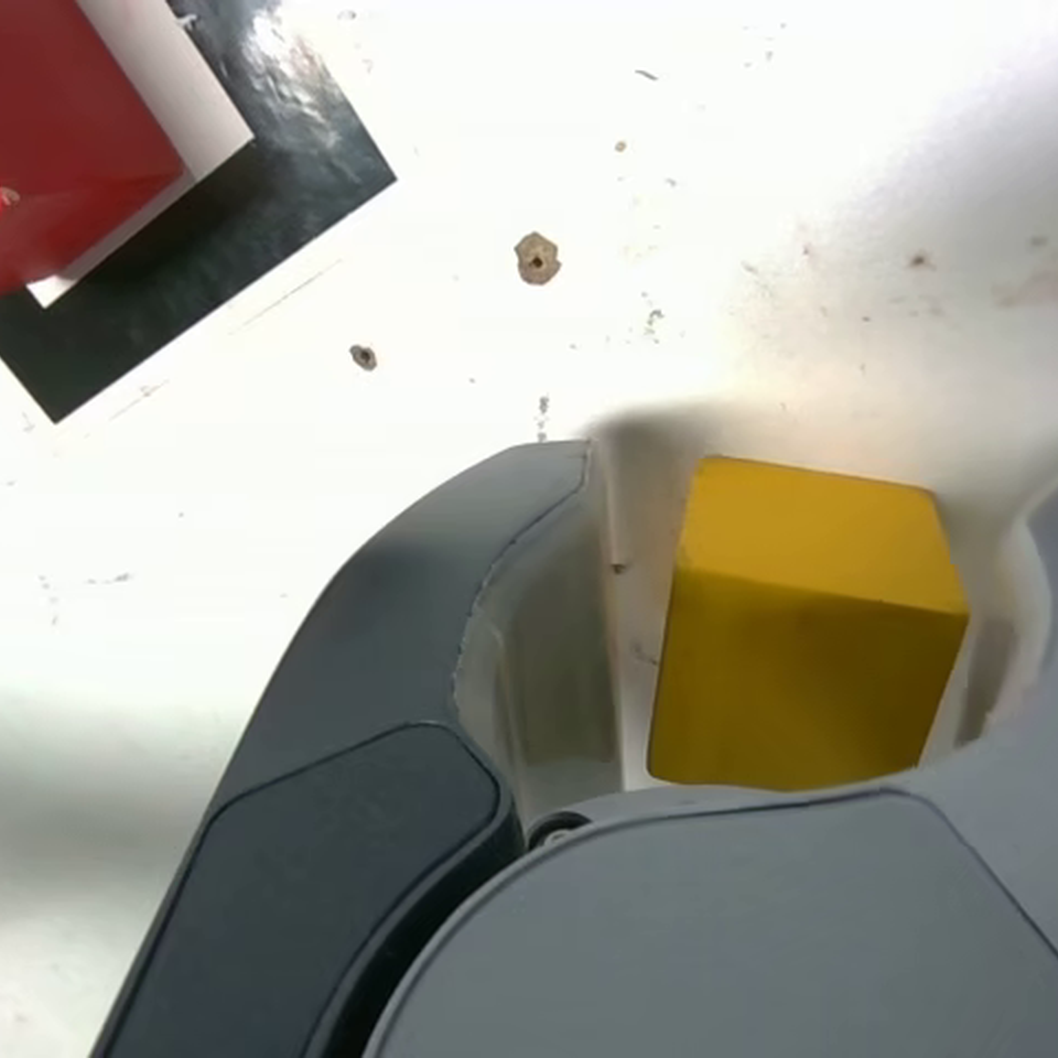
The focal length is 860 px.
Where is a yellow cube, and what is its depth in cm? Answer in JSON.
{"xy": [807, 629], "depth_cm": 11.6}
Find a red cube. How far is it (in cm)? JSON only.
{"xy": [3, 155], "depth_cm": 11.7}
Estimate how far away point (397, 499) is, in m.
0.17
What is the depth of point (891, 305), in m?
0.14
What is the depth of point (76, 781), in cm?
24.0
